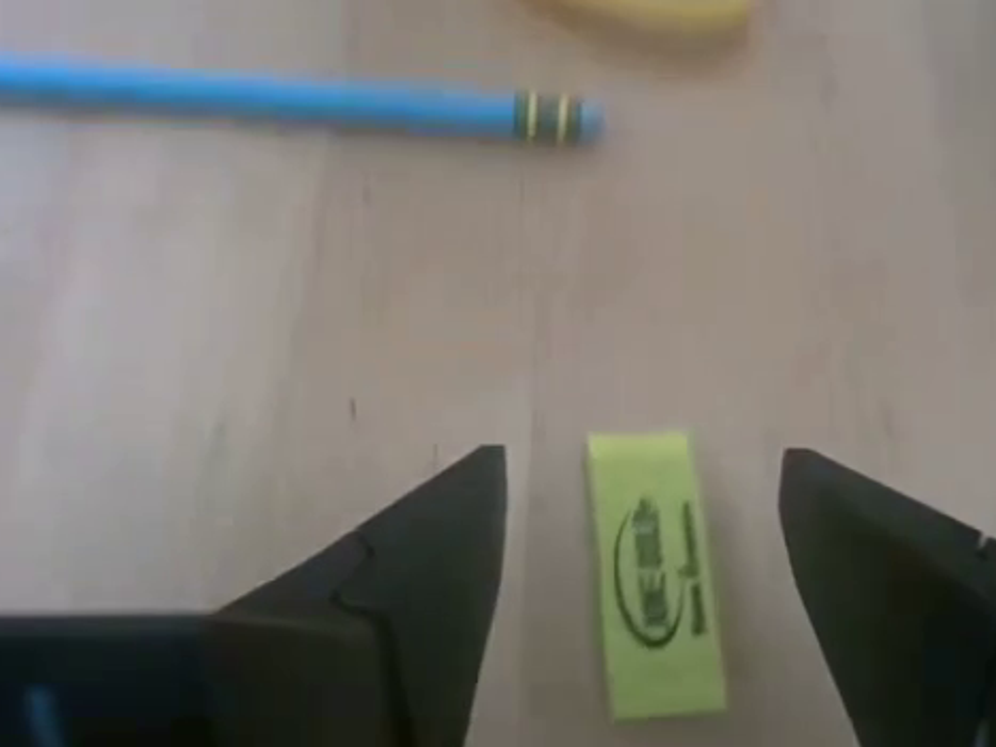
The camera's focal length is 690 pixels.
State the lateral offset of the small yellow eraser near (x=655, y=570) with respect to the gripper tips. Measure in centimetres. Just the number. Positive means left. -> -0.3
remaining TCP advance to the small yellow eraser near (x=655, y=570), in centimetres? Just the number. -> 0.7
